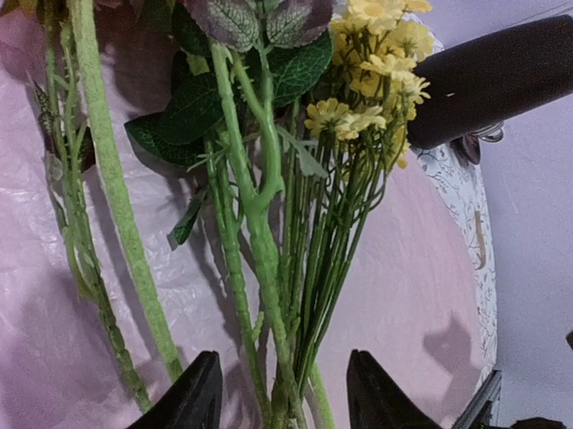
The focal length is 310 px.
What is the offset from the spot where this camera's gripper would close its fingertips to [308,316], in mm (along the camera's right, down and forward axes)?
(11, -1, 45)

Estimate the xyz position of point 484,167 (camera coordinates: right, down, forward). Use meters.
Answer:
(0.440, -0.094, 0.565)

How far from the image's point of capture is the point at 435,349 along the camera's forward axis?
0.259m

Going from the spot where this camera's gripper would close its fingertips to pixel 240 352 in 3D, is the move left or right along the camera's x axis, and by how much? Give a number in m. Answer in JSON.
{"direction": "left", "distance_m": 0.022}

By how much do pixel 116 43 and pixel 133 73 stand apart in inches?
0.84

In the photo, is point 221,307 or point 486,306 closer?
point 221,307

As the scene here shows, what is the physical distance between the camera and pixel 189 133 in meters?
0.112

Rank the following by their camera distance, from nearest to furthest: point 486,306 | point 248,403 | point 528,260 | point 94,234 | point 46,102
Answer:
1. point 46,102
2. point 94,234
3. point 248,403
4. point 486,306
5. point 528,260

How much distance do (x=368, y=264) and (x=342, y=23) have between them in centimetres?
15.7

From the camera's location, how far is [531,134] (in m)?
0.480

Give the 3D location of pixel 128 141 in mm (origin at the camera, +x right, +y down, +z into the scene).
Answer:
(-70, -31, 123)

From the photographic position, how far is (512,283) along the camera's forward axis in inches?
19.73

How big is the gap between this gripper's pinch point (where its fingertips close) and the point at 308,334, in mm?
47

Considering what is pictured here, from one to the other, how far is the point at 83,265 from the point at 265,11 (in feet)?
0.358

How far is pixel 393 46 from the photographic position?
111 millimetres

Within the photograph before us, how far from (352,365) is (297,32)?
4.40 inches

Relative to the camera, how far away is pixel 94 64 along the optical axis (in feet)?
0.250

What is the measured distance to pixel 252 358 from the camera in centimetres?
13.1

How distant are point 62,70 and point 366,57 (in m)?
0.121

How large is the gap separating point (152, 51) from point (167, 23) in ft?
0.057

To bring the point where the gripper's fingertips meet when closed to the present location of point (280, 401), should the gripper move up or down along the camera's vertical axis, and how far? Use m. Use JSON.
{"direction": "down", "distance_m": 0.040}

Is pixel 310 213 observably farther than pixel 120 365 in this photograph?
Yes

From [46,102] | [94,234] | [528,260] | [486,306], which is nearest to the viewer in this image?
[46,102]

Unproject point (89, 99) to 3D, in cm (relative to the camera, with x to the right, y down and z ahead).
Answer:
(-6.1, -3.5, 7.8)

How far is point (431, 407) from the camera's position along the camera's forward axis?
0.247m

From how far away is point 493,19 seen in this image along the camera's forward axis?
0.457 meters

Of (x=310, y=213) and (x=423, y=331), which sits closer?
(x=310, y=213)
